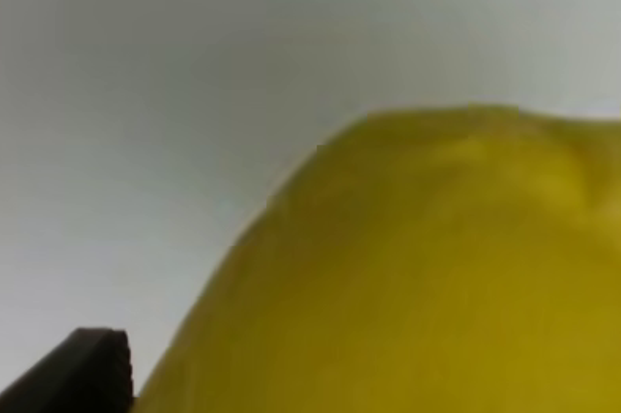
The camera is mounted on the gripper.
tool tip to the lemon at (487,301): 1.5 inches
